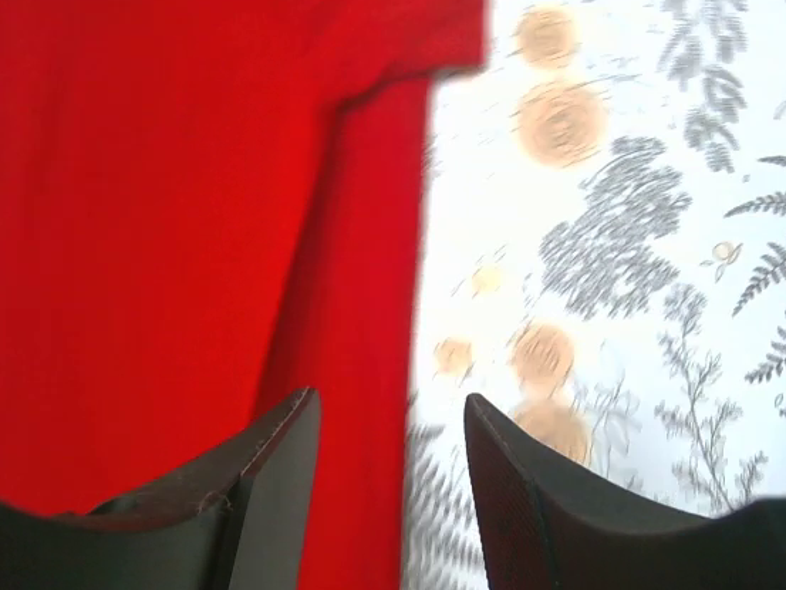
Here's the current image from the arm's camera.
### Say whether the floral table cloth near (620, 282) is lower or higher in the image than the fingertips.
In the image, the floral table cloth near (620, 282) appears higher than the fingertips.

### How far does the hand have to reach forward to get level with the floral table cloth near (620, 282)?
9.5 centimeters more.

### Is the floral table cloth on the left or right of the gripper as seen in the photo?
Right, that's it.

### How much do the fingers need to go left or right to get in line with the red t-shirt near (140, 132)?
12.7 centimeters left or so.

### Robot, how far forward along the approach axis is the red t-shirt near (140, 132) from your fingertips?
Roughly 17.5 centimeters.

